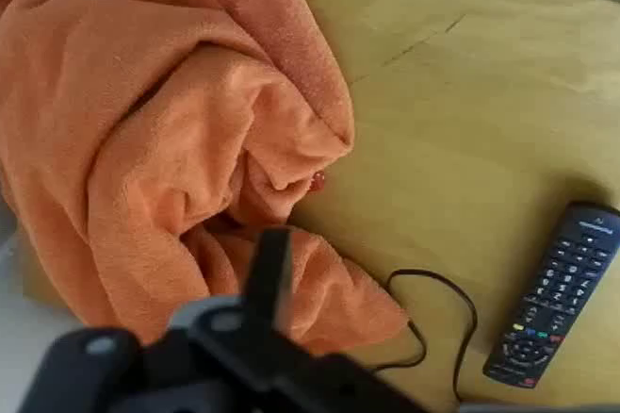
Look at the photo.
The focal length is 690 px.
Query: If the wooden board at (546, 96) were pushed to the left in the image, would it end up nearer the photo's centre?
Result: Yes.
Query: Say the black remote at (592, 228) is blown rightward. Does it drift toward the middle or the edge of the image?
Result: The edge.
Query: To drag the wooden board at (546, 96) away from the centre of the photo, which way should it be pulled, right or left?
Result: Right.
